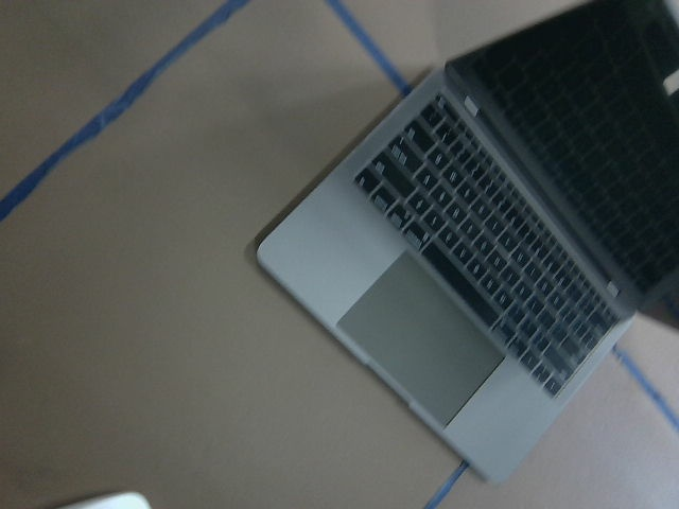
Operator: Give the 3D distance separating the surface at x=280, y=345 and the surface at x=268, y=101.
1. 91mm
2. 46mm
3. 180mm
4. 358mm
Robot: 3
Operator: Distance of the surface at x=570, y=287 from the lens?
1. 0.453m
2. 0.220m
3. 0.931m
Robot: 1
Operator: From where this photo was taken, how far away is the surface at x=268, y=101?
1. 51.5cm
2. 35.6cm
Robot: 2
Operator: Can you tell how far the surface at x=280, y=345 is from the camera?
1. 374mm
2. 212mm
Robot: 1
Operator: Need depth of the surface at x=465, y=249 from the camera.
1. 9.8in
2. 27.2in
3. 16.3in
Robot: 3
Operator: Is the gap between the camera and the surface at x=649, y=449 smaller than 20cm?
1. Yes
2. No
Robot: 2
